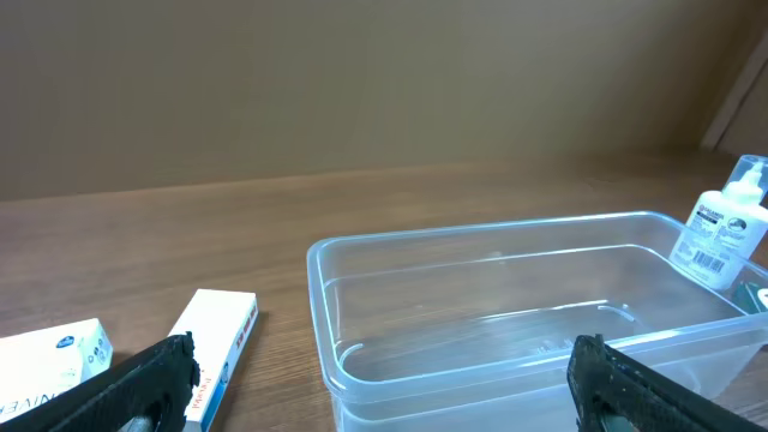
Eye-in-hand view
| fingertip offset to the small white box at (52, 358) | 213 mm to the left, 118 mm down, 111 mm forward. |
